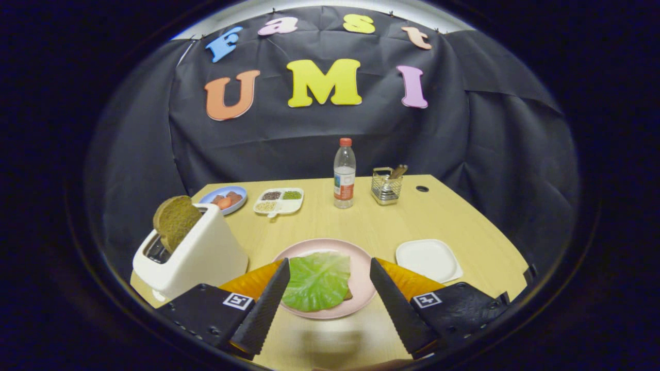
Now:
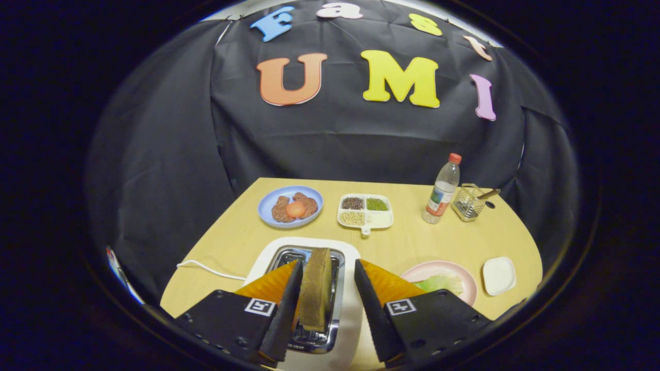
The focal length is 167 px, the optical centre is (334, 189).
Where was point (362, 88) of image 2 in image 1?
[287, 97]
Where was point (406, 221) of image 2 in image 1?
[315, 207]
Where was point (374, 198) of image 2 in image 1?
[291, 190]
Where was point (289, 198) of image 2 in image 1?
[223, 196]
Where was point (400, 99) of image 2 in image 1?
[321, 101]
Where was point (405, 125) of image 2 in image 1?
[327, 125]
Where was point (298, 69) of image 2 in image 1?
[236, 87]
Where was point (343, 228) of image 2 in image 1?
[257, 215]
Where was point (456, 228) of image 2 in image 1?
[370, 211]
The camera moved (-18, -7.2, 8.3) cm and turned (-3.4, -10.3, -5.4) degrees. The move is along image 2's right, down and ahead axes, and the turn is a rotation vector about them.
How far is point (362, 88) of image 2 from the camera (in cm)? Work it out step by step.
Same point in image 1: (287, 97)
Lens distortion: too large to triangulate
Depth by eye ≈ 56.9 cm
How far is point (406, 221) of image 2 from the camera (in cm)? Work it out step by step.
Same point in image 1: (315, 207)
Lens distortion: too large to triangulate
Depth by eye ≈ 44.5 cm
